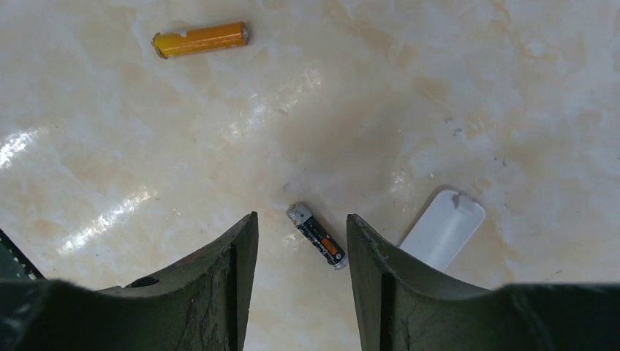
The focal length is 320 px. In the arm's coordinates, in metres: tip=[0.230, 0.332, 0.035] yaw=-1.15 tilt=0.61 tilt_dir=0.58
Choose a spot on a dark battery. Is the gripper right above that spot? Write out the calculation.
Dark battery: pixel (304, 221)
Where the gripper would land: (306, 207)
Offset right in the picture ≈ -0.001 m
Offset up in the picture ≈ -0.006 m
Picture right, in the arm's axes = (cos(yaw), sin(yaw)) = (cos(-1.15), sin(-1.15)) = (0.408, -0.913)
Picture up, in the arm's axes = (-sin(yaw), cos(yaw)) = (0.913, 0.408)
Move = offset right × picture right + offset up × picture up = -0.001 × (0.408, -0.913) + (-0.006) × (0.913, 0.408) = (-0.006, -0.002) m
Target = tip + move = (0.230, 0.332) + (-0.006, -0.002) = (0.224, 0.330) m
Length of the move = √((-0.006)² + (-0.002)²) = 0.006 m
Lined up (within 0.02 m)? 0.006 < 0.02, so yes
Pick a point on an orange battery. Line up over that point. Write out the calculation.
Orange battery: pixel (222, 36)
Where the gripper would land: (306, 207)
Offset right in the picture ≈ -0.038 m
Offset up in the picture ≈ 0.083 m
Picture right, in the arm's axes = (cos(yaw), sin(yaw)) = (cos(-1.15), sin(-1.15)) = (0.408, -0.913)
Picture up, in the arm's axes = (-sin(yaw), cos(yaw)) = (0.913, 0.408)
Move = offset right × picture right + offset up × picture up = -0.038 × (0.408, -0.913) + 0.083 × (0.913, 0.408) = (0.060, 0.069) m
Target = tip + move = (0.230, 0.332) + (0.060, 0.069) = (0.290, 0.401) m
Length of the move = √(0.060² + 0.069²) = 0.091 m
Lined up before moving (within 0.02 m)? 0.091 ≥ 0.02, so no
